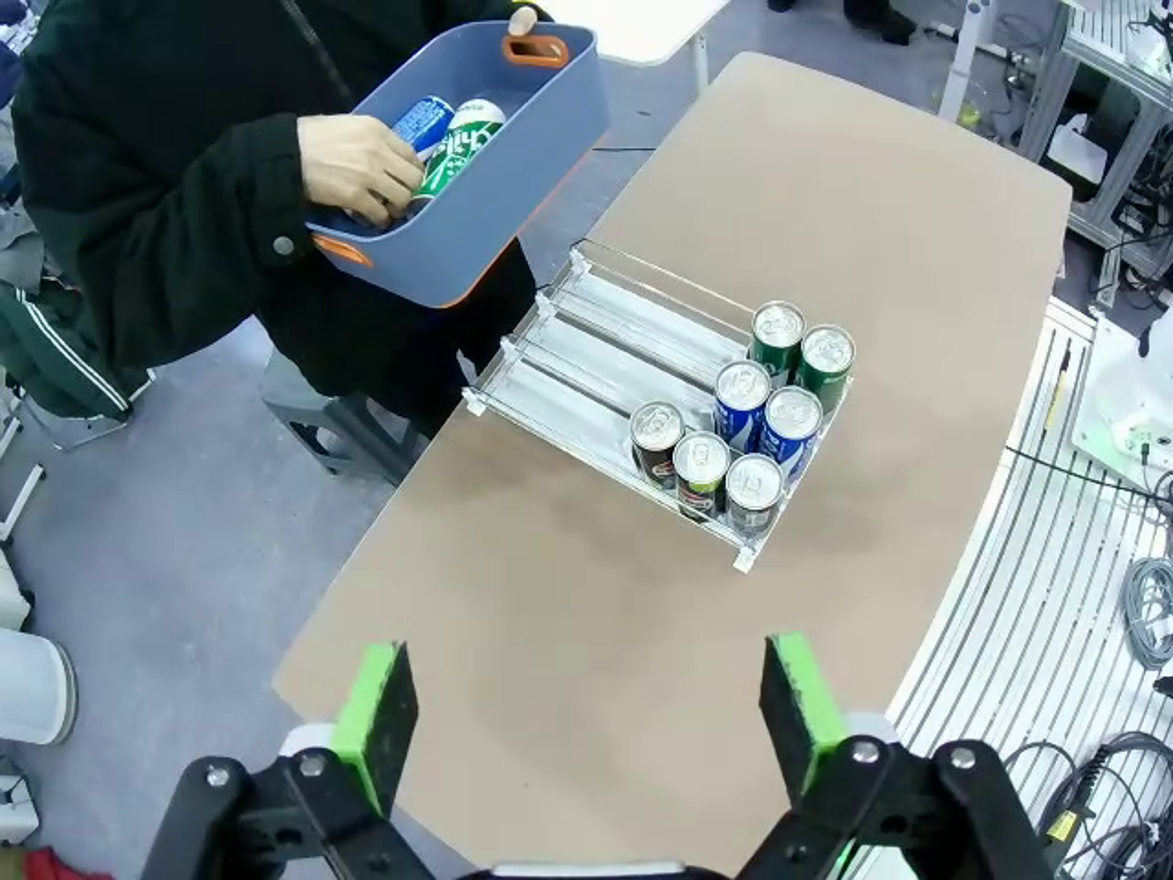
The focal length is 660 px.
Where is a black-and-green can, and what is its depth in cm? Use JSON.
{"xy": [829, 347], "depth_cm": 58.7}
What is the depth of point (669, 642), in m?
0.65
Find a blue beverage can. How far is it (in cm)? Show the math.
Location: (743, 384)
Edges: (715, 399), (763, 410)
Span in the image = √((763 − 715)² + (410 − 399)²) = 49 px
Physical span ≈ 4.5 cm
Depth = focal length × physical span / span in the image = 660 × 4.5 / 49 = 60.6 cm
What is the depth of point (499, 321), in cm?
103.7
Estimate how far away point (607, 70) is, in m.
2.26
